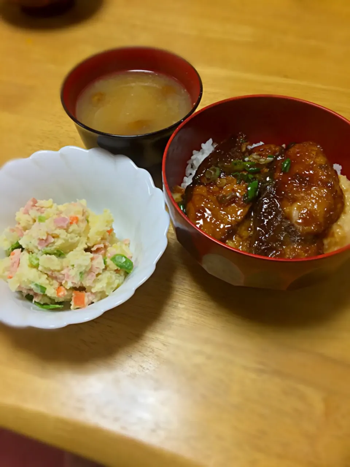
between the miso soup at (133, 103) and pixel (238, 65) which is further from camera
pixel (238, 65)
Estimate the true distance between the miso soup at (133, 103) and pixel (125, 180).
7.3 centimeters
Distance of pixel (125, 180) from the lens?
41.7 centimeters
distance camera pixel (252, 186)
39.5 centimeters
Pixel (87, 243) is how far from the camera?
39.4 centimeters
